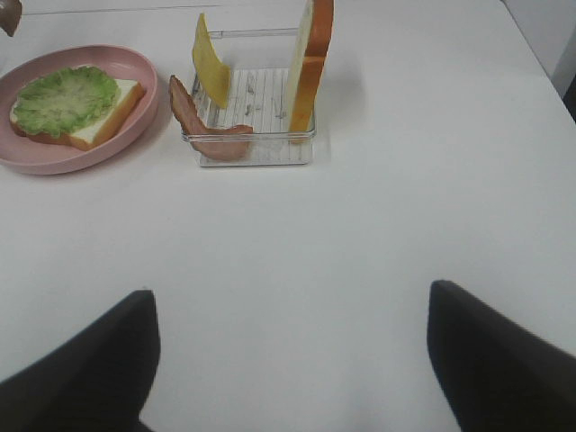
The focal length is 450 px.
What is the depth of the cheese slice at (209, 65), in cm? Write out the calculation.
True size ≈ 8.5 cm
Edges: (195, 34), (227, 102)
Size in pixels = √((227 − 195)² + (102 − 34)²) = 75 px
Distance from the camera = focal length × true size / size in pixels = 450 × 8.5 / 75 = 51.0 cm
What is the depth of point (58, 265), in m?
0.410
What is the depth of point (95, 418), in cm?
8.3
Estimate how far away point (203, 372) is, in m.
0.342
